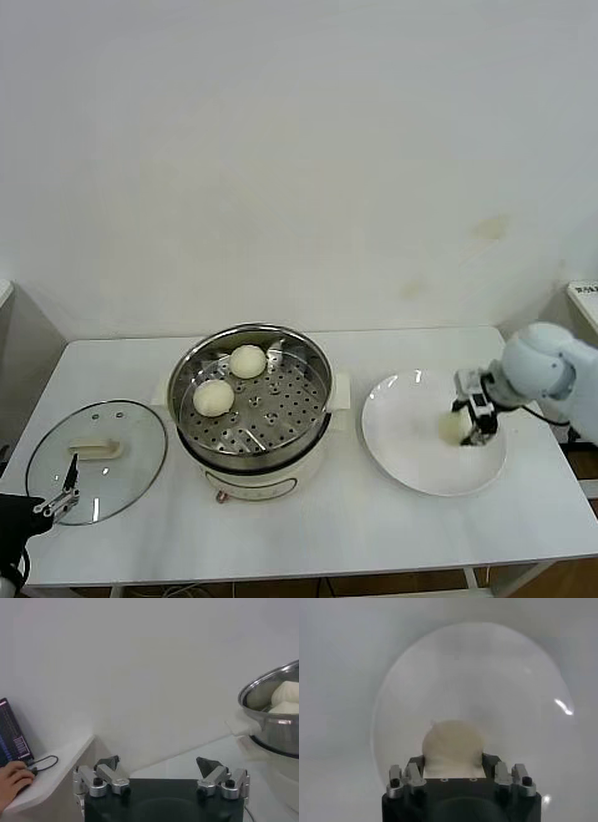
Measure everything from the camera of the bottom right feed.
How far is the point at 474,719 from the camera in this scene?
0.303 meters

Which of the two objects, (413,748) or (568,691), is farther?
(568,691)

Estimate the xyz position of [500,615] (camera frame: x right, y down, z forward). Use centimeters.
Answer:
(8.1, -14.7, 31.6)

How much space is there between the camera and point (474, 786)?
15.3cm

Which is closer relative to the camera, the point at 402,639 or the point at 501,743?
the point at 402,639

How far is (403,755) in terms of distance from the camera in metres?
0.276

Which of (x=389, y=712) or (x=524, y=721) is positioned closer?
(x=389, y=712)

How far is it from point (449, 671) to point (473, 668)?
3.7cm

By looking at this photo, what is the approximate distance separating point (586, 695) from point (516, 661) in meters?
0.155

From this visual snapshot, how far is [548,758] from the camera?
33.1 cm

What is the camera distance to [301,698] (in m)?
0.255

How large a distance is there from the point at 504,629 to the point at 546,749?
0.657 feet

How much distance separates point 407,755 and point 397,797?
14.0 cm

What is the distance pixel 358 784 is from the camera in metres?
0.269

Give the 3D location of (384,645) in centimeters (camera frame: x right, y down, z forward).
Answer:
(-8.9, -9.0, 27.7)

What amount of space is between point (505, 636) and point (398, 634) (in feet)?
0.503

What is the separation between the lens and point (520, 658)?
1.003ft

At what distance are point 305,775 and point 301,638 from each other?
18.0 centimetres

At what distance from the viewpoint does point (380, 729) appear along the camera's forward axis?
0.264m

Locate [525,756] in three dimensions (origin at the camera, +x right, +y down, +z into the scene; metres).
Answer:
(0.124, 0.075, 0.324)

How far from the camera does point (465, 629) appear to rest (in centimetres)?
27.5

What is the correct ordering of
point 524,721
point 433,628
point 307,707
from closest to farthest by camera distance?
1. point 307,707
2. point 433,628
3. point 524,721

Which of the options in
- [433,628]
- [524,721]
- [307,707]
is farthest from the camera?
[524,721]
